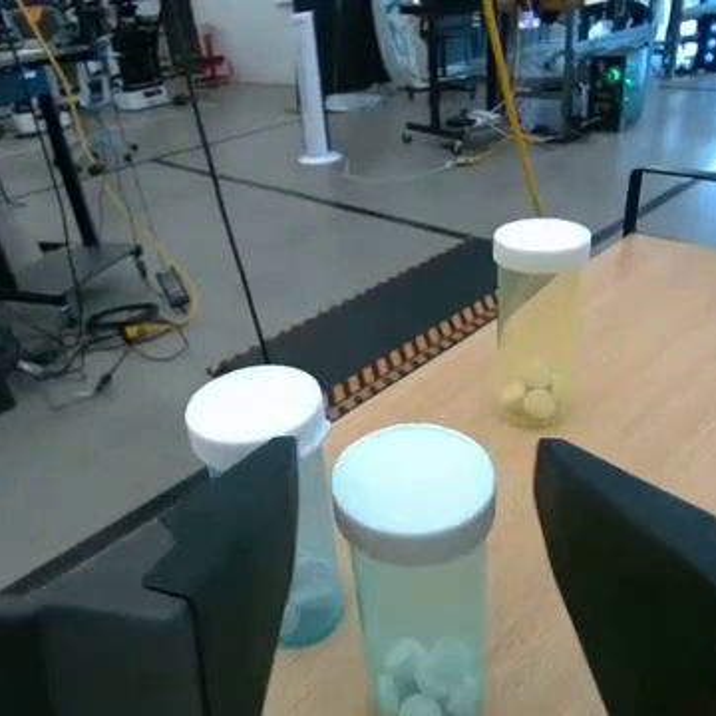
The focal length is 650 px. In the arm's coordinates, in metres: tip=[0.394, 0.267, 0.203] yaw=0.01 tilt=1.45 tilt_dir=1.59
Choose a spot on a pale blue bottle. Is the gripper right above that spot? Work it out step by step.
Pale blue bottle: at (412, 567)
Spot straight below the gripper: (412, 476)
Gap right in the picture ≈ -0.002 m
Gap up in the picture ≈ -0.017 m
Picture right, in the arm's axes = (cos(yaw), sin(yaw)) = (cos(0.01), sin(0.01)) = (1.000, 0.010)
Picture up, in the arm's axes = (-sin(yaw), cos(yaw)) = (-0.010, 1.000)
Move = gap right * picture right + gap up * picture up = -0.002 * (1.000, 0.010) + (-0.017) * (-0.010, 1.000) = (-0.002, -0.017) m
Target = tip + move = (0.394, 0.267) + (-0.002, -0.017) = (0.392, 0.250) m
Length of the move = sqrt((-0.002)^2 + (-0.017)^2) = 0.017 m
Lined up (within 0.02 m)? 0.017 < 0.02, so yes
